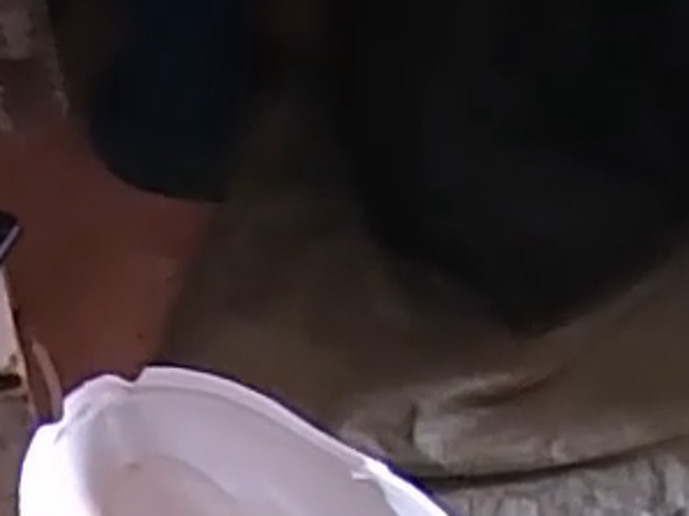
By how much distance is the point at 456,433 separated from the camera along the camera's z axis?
945 millimetres

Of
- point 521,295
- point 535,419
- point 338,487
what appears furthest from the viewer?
point 521,295

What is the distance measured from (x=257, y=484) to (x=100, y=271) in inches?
24.56

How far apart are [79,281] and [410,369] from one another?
314 mm

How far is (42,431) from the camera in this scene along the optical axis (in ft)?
1.691

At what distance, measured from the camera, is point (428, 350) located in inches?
39.94

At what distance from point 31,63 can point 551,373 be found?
51.9 cm

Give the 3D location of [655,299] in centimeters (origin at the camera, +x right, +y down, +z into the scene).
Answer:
(25.1, 3.4, 104.2)

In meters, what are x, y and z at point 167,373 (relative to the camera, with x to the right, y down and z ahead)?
(-0.072, 0.047, 0.523)

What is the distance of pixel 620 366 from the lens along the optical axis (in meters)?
0.999

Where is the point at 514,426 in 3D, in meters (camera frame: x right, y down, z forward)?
(0.127, 0.126, 0.962)

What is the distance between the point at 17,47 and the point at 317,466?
2.313 feet

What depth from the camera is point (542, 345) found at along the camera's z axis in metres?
1.019

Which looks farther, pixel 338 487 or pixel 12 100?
pixel 12 100

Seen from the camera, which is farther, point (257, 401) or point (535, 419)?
point (535, 419)

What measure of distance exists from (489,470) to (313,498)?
0.439m

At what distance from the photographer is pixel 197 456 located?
53.4 centimetres

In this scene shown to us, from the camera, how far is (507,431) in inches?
37.72

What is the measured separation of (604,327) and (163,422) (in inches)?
22.56

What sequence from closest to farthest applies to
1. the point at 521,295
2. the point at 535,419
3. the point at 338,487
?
the point at 338,487, the point at 535,419, the point at 521,295

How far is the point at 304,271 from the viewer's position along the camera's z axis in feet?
3.474

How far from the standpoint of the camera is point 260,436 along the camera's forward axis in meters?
0.523

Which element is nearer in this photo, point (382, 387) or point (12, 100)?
point (382, 387)
